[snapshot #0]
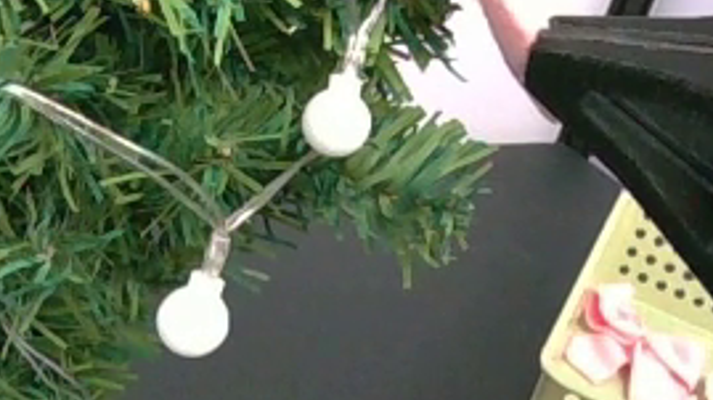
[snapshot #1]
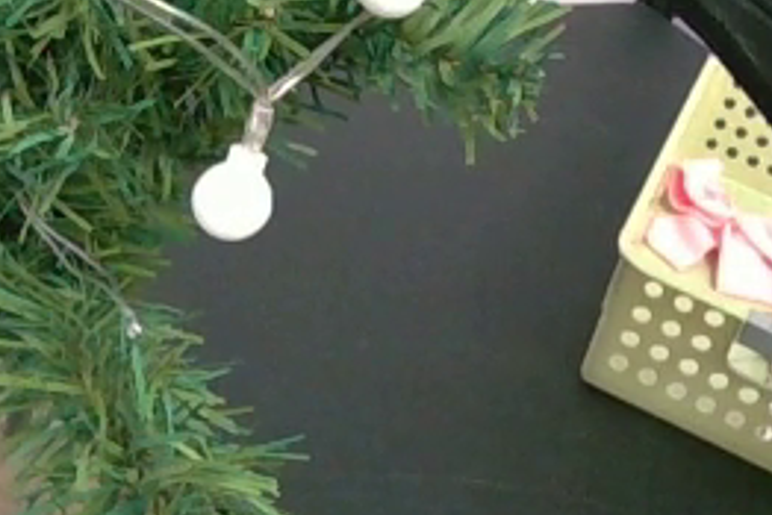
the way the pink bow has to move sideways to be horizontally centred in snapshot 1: left.
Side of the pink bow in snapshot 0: right.
